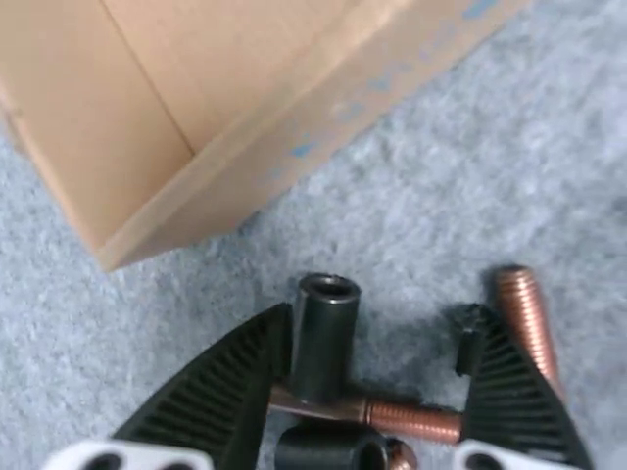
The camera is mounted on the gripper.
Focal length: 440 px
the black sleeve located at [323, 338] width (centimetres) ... 1.6
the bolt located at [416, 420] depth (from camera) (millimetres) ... 122
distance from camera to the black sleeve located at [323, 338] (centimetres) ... 11.9
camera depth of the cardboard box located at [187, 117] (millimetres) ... 134
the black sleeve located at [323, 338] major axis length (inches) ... 1.4
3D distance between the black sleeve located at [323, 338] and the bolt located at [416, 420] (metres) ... 0.035
